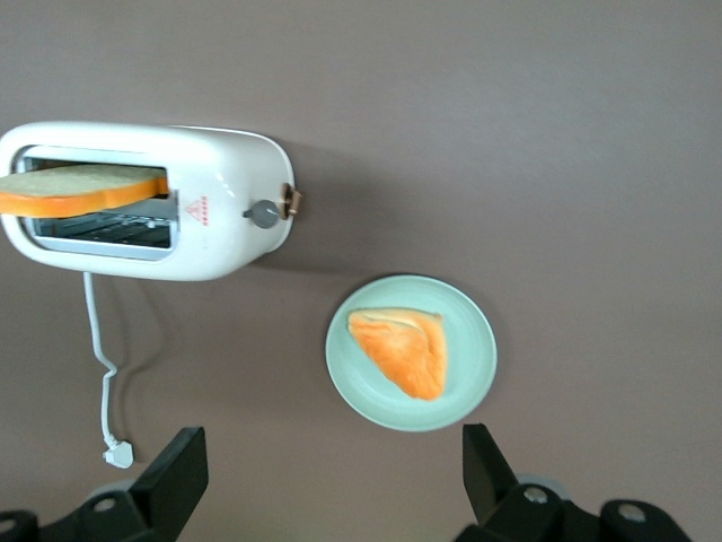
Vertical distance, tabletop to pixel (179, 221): 15.7 centimeters
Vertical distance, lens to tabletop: 49.1 centimeters
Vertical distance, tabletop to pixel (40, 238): 15.4 centimeters
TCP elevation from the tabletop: 35.7 centimeters
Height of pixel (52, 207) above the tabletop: 22.6 centimeters
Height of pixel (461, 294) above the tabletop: 2.4 centimeters
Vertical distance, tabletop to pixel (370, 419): 1.9 centimeters
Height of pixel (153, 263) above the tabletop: 16.1 centimeters
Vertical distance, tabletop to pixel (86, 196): 21.1 centimeters
